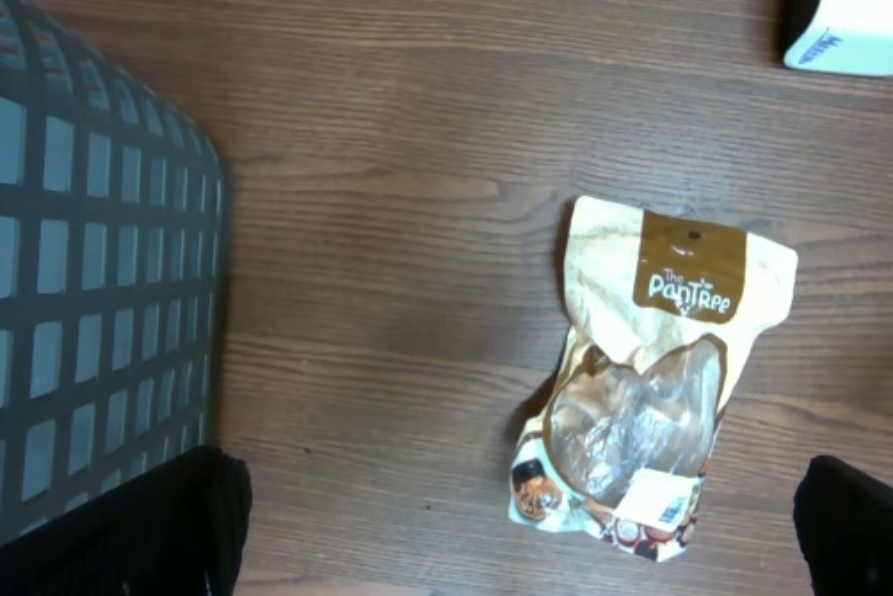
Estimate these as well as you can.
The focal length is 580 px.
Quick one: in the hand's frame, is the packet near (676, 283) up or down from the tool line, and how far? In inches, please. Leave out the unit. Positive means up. -3.4
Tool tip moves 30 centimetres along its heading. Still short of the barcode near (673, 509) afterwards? no
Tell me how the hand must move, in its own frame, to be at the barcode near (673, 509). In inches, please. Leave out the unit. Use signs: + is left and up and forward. -4.0, -8.9, 7.8
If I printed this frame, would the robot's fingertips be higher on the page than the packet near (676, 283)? no
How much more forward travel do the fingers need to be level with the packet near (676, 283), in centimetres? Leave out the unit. 24.5
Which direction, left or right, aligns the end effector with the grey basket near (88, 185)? left
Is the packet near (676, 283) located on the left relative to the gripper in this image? no
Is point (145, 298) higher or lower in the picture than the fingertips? higher
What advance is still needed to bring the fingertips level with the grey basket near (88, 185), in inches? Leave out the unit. 5.7
